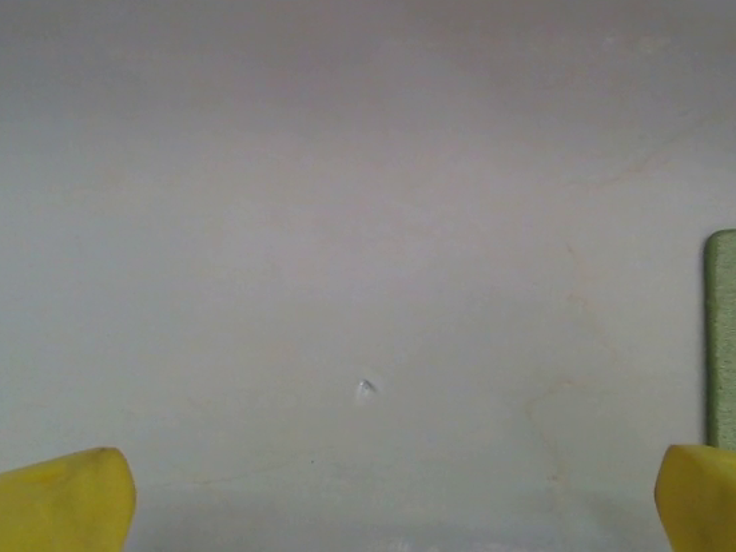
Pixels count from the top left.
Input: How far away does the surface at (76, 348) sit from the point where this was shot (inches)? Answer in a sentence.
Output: The surface at (76, 348) appears at a camera distance of 5.7 inches.
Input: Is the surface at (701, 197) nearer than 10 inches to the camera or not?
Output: yes
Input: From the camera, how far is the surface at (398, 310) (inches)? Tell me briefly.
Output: The surface at (398, 310) sits 5.2 inches from the camera.
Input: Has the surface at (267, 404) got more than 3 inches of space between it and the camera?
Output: yes
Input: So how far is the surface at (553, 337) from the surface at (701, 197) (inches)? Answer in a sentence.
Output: From the surface at (553, 337) to the surface at (701, 197) it is 1.9 inches.
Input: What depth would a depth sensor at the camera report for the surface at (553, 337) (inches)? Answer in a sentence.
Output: From the viewpoint of this photo, the surface at (553, 337) is 5.0 inches away.
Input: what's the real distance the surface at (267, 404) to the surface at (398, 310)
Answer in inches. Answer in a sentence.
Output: The real-world distance between the surface at (267, 404) and the surface at (398, 310) is approximately 1.6 inches.
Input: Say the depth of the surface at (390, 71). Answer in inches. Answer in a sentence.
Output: The picture puts the surface at (390, 71) at a depth of 5.3 inches.
